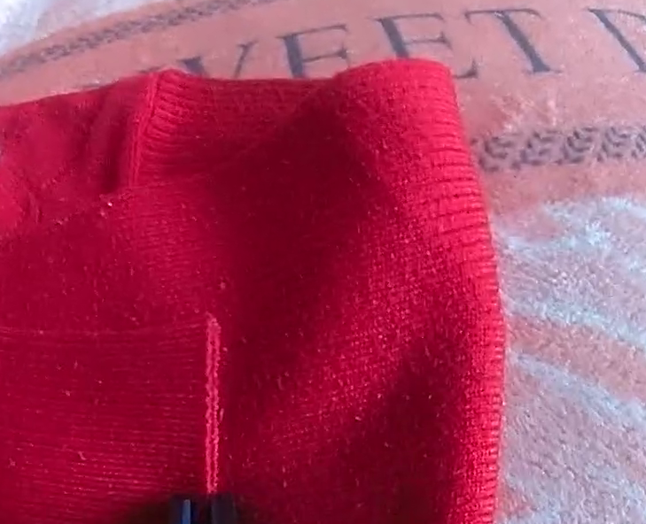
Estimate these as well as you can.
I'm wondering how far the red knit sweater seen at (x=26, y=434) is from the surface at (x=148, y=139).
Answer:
about 0.09 metres
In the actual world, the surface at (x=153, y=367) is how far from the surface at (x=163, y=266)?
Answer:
about 0.03 metres
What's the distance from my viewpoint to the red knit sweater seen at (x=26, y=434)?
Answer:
about 0.11 metres
